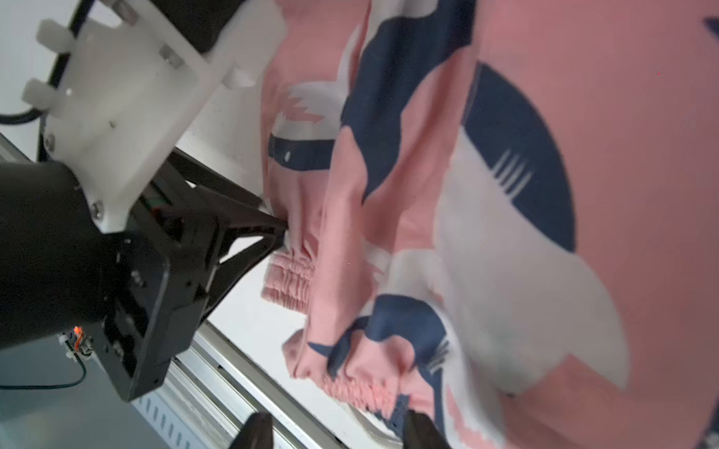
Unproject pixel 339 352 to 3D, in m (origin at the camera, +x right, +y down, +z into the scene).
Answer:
(-0.010, 0.054, 0.156)

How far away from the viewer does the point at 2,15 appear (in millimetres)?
289

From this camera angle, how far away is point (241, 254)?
0.584ft

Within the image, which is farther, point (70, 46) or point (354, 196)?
point (354, 196)

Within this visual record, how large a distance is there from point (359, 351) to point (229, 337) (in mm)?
135

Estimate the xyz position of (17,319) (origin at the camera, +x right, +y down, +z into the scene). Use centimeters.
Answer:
(-10.4, 2.7, 9.7)

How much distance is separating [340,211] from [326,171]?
0.047 m

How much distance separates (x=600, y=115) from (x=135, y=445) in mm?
438

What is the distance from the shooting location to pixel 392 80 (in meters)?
0.130

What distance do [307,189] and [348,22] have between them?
7.6 centimetres

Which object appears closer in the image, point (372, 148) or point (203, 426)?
point (372, 148)

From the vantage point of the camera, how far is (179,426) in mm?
291

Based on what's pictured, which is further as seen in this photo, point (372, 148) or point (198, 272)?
point (372, 148)

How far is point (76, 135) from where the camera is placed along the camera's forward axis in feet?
0.341

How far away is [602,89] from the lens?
9.1cm

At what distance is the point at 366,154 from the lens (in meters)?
0.135

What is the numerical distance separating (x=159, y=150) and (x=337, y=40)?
9.6 cm

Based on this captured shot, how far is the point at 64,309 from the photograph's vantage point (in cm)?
10.7

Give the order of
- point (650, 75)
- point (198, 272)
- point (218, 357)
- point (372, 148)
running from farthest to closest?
point (218, 357), point (372, 148), point (198, 272), point (650, 75)

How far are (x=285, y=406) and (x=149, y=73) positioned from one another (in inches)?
8.23

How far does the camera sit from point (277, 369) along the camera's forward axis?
0.758ft

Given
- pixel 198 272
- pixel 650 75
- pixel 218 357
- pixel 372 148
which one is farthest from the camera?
pixel 218 357

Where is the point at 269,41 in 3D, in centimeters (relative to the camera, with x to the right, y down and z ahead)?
(-3.1, -5.8, 11.9)
